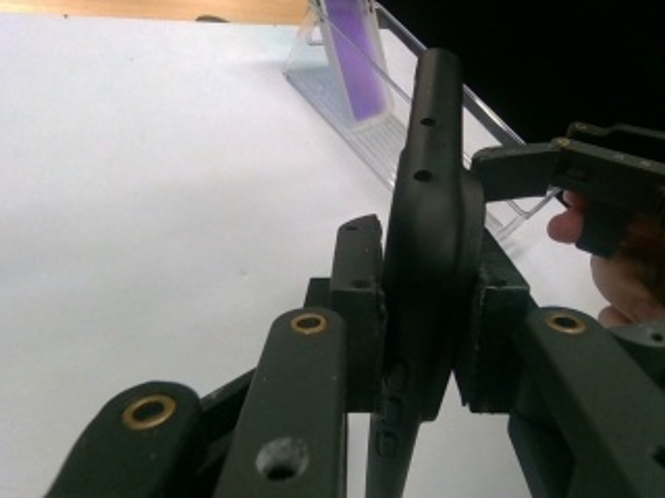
Of the spot at pixel (82, 223) and the phone at pixel (358, 57), which lies nearer to the camera?
spot at pixel (82, 223)
I want to know how far the case at pixel (427, 239) is from the camera. (Unit: inches) Just the number.
3.1
Compute the depth of the tray at pixel (323, 98) in camera coordinates. (Unit: inches) Just the number.
16.7
Which is closer to where the photo was taken from, the spot at pixel (397, 252) or the spot at pixel (645, 191)?
spot at pixel (397, 252)
